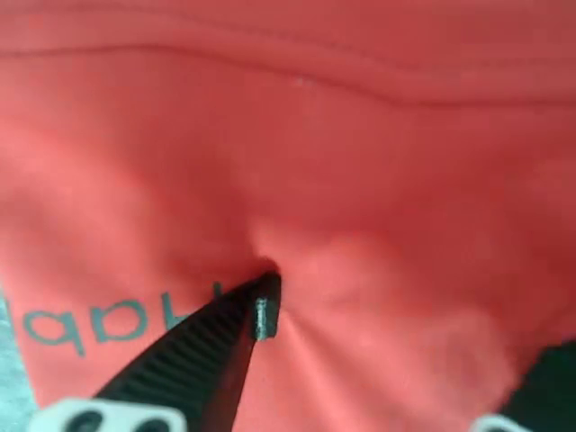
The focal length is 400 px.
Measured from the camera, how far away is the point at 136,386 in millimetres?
83

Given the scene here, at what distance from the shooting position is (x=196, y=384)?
0.086m

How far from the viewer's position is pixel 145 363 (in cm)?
8.9

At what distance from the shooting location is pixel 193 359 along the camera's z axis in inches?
3.65

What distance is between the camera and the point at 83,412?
0.071 m

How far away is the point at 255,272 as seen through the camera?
0.132m

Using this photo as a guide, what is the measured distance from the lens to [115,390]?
8.2 centimetres

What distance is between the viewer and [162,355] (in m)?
0.092
